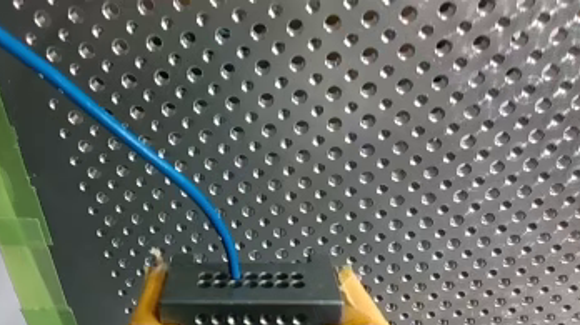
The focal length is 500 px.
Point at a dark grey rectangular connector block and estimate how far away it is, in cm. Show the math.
Position in the image: (284, 300)
Edges: (162, 297), (340, 297)
Span in the image = 340 - 162 = 178 px
True span ≈ 4.0 cm
Depth = focal length * true span / span in the image = 500 * 4.0 / 178 = 11.2 cm
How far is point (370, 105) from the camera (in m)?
0.301
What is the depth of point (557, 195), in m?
0.329
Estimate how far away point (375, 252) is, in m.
0.364
